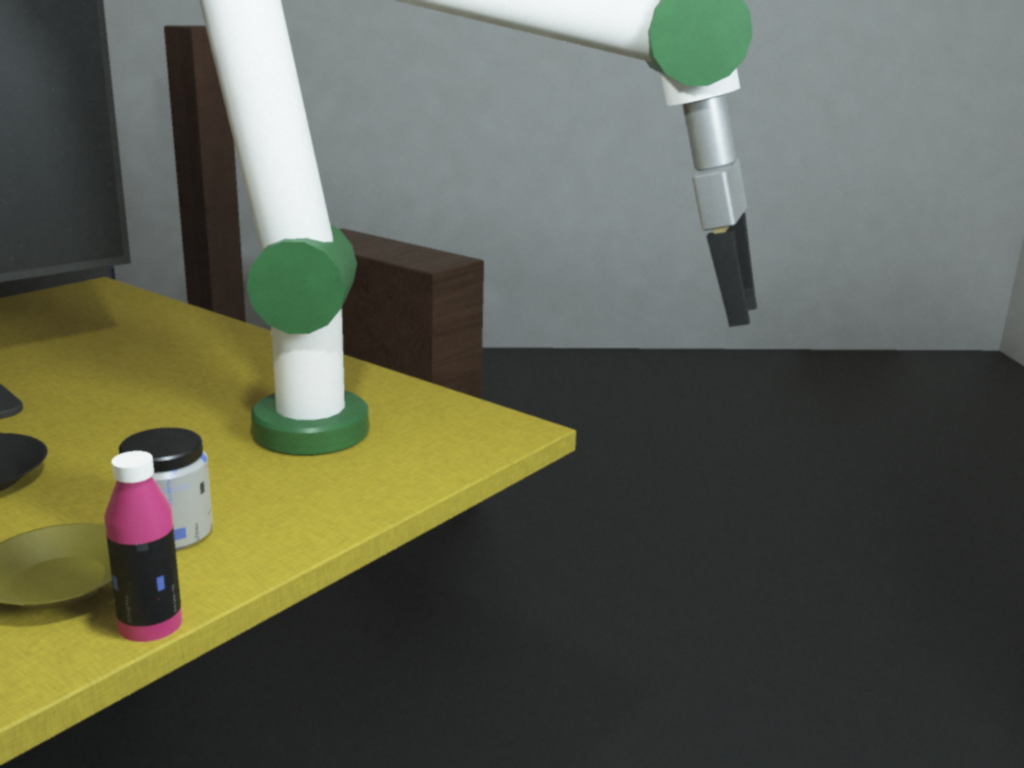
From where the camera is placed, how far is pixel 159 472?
0.943 meters

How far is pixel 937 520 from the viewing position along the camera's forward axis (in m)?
2.750

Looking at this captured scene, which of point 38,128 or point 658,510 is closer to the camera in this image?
point 38,128

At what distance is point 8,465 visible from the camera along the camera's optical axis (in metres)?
1.127

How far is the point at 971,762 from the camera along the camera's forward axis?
1870 millimetres

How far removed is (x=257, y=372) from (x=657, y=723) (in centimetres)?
105.3

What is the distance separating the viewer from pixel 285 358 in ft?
3.844

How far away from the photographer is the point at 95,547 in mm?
958

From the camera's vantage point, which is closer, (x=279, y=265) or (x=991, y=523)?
(x=279, y=265)

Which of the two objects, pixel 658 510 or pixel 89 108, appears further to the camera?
pixel 658 510

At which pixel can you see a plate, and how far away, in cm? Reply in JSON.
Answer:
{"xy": [54, 565], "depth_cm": 93.7}

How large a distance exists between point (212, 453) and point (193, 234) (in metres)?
1.476

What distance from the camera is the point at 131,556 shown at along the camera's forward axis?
81.0 centimetres

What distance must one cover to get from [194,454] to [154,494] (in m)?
0.150

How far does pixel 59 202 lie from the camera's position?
1.304 m

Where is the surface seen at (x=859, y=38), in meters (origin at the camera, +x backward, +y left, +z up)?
(-3.661, -1.251, 1.244)

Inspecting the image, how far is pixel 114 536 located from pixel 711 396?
2935 mm

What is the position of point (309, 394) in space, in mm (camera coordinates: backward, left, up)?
(-1183, 236, -12)
